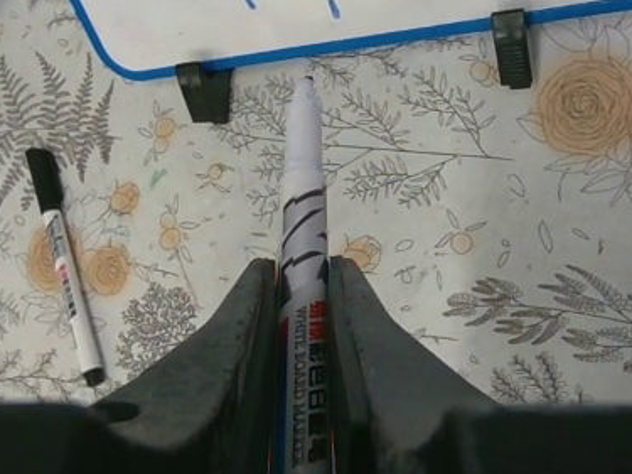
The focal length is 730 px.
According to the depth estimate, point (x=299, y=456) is 111 millimetres from the camera.
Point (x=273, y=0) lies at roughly 320 millimetres from the camera.
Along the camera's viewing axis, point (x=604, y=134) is 296 millimetres out.
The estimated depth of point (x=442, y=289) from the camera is 316 millimetres.
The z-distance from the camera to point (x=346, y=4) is 311 millimetres.
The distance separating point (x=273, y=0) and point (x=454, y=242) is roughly 133 millimetres.
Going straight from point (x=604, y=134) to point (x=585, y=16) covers 48 millimetres.
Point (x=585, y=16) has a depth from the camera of 284 millimetres.
